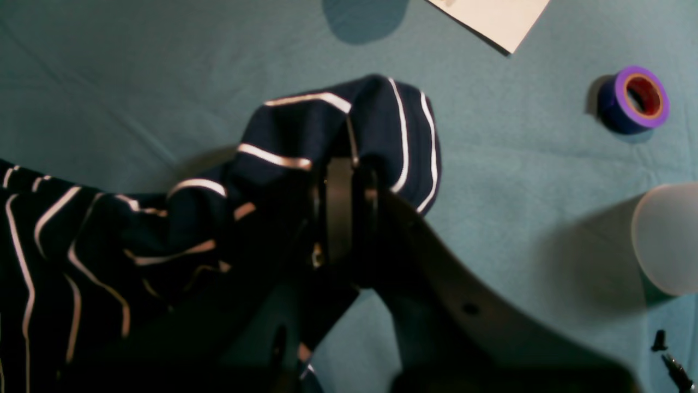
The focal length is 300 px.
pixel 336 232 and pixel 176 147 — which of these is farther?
pixel 176 147

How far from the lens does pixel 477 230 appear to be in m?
0.210

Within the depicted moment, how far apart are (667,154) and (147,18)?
1.380ft

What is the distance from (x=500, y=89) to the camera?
0.767 feet

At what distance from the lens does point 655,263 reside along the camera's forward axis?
8.11 inches

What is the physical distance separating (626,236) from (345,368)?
225mm

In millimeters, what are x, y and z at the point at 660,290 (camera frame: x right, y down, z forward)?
(227, 68, 214)

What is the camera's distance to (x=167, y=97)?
8.31 inches

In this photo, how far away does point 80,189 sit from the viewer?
17.0 centimetres

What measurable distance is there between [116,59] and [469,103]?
0.263 metres

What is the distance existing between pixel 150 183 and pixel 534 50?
30.8 centimetres

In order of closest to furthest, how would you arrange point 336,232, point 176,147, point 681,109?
point 336,232 → point 176,147 → point 681,109

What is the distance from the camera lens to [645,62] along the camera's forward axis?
251 millimetres

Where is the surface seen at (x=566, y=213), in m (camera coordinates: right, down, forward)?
(0.160, 0.012, 0.219)

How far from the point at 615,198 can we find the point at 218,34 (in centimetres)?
32.5

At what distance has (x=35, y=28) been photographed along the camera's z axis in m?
0.216

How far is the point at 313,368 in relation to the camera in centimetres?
18.3

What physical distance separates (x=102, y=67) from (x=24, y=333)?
6.90 inches

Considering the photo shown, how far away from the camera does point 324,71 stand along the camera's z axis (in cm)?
22.4

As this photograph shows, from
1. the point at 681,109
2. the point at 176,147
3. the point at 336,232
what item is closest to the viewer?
the point at 336,232

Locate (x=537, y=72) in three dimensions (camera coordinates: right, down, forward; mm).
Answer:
(152, -100, 240)

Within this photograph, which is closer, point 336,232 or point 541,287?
point 336,232
